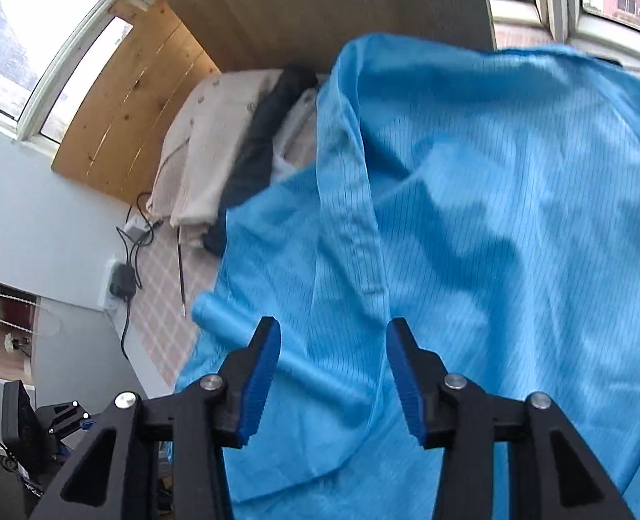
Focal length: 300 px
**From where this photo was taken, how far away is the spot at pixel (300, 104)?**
38.1 centimetres

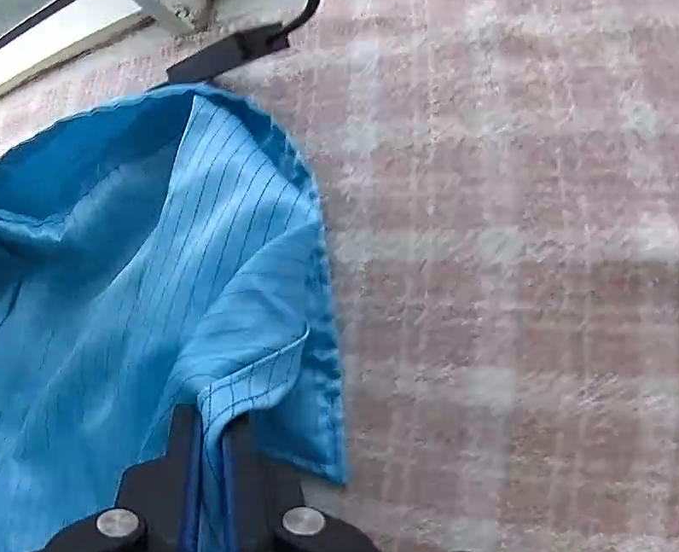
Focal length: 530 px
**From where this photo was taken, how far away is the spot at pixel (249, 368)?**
12.9 centimetres

